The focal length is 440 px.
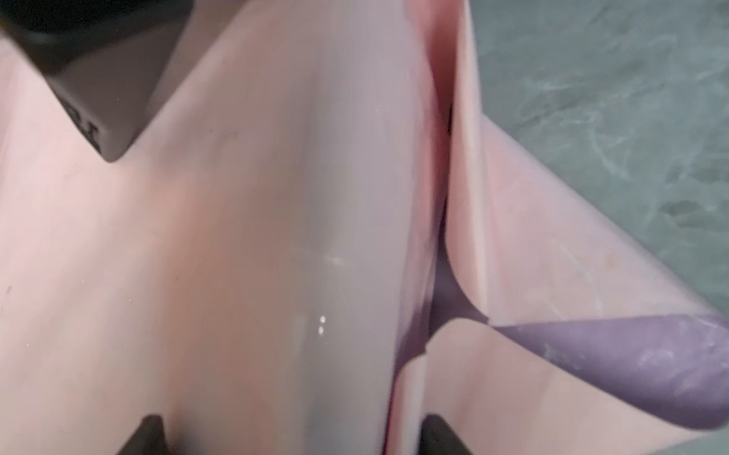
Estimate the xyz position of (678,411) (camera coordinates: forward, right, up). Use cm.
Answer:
(12.3, 7.4, -4.1)

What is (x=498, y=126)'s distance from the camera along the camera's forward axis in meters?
0.15

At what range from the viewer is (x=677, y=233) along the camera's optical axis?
0.13 m

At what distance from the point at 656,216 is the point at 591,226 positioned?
2.0 centimetres

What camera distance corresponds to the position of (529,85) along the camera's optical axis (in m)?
0.14

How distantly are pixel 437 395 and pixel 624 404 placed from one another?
0.144 feet

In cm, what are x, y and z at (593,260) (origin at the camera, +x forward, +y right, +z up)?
(12.0, 5.5, -0.7)

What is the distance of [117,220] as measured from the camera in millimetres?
113

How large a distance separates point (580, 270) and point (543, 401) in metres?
0.03

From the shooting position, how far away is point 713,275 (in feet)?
0.41

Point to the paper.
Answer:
[227, 249]

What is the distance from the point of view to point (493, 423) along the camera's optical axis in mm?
130

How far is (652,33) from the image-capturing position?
0.435ft

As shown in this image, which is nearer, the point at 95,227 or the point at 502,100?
the point at 95,227

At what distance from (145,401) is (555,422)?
0.338 ft

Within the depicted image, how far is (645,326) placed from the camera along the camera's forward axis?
0.12 m

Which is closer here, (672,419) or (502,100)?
(672,419)
